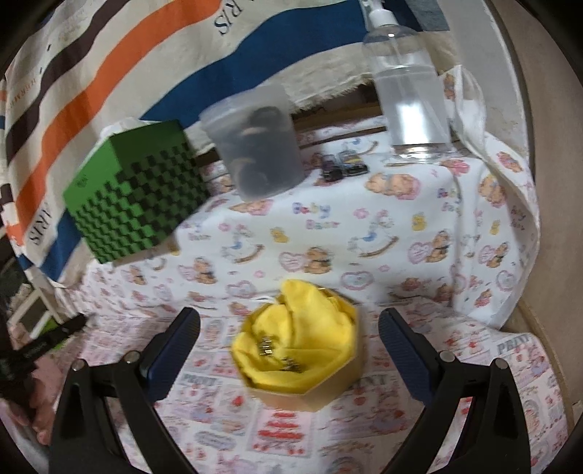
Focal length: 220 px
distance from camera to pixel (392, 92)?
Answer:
17.0 cm
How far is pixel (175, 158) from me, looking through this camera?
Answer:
24.7 cm
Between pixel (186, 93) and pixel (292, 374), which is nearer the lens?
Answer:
Pixel (292, 374)
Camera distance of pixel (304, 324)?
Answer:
21.9 cm
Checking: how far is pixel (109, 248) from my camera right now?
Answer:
23.1 cm
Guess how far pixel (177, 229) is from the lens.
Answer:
23.1 cm
